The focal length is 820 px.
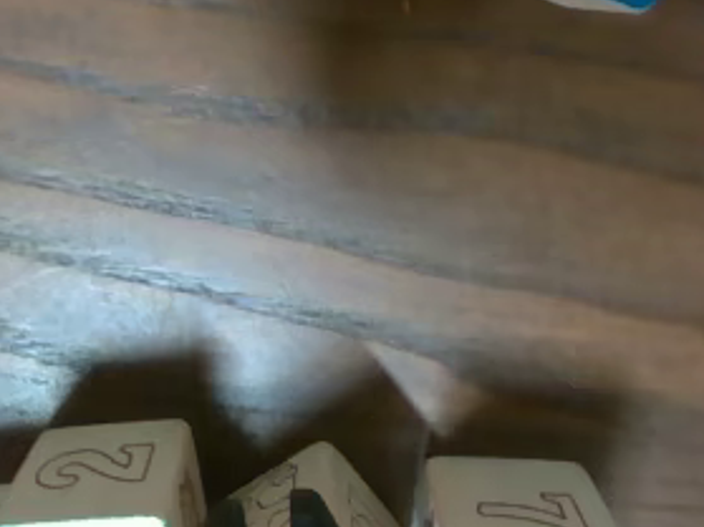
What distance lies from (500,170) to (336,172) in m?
0.027

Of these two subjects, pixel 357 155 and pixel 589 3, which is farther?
pixel 357 155

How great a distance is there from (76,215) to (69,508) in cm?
5.0

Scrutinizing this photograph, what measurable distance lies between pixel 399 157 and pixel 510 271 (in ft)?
0.093

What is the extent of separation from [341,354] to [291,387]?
1.1cm

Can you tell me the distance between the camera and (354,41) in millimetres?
133

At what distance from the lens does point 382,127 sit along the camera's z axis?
138 millimetres

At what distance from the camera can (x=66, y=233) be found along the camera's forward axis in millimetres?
140

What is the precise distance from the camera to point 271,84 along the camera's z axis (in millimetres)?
135

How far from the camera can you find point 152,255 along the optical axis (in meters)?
0.143

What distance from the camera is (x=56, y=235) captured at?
0.461 ft

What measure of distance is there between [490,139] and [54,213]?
0.076 metres

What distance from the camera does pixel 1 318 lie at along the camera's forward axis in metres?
0.145

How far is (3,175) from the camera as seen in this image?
13.7 cm

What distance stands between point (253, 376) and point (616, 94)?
3.10 inches

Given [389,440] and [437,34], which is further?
[389,440]

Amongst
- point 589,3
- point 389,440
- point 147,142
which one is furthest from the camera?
point 389,440

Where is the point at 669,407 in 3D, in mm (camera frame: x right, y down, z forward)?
(57, 26, 157)

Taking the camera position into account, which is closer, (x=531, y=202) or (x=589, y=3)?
(x=589, y=3)

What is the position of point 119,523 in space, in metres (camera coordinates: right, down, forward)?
(-0.037, 0.041, 0.126)

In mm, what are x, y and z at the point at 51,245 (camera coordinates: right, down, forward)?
(-54, -3, 141)

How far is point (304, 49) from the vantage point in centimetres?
13.3

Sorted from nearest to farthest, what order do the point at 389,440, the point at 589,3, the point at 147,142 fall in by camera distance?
1. the point at 589,3
2. the point at 147,142
3. the point at 389,440
